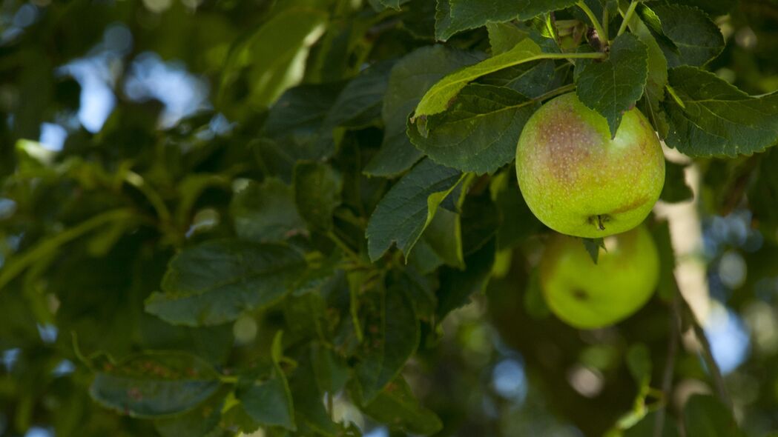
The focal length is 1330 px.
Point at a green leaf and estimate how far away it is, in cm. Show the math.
Position in the image: (223, 281)
Endpoints: (145, 303), (302, 260)
Span in the image = √((302 - 145)² + (303 - 260)²) = 163 px
Physical span ≈ 8.5 cm
Depth = focal length × physical span / span in the image = 1330 × 8.5 / 163 = 69.4 cm
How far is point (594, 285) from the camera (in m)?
0.794
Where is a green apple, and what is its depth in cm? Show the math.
Position in the image: (589, 169)
Endpoints: (519, 142), (657, 195)
Span in the image = √((657 - 519)² + (195 - 142)²) = 148 px
Physical span ≈ 6.0 cm
Depth = focal length × physical span / span in the image = 1330 × 6.0 / 148 = 53.9 cm
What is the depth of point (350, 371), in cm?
68.5
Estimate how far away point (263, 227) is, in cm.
70.7
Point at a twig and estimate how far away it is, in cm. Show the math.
Position in the image: (708, 355)
Endpoints: (678, 293), (730, 409)
Span in the image = √((730 - 678)² + (409 - 293)²) = 127 px
Physical span ≈ 7.7 cm
Depth = focal length × physical span / span in the image = 1330 × 7.7 / 127 = 80.6 cm
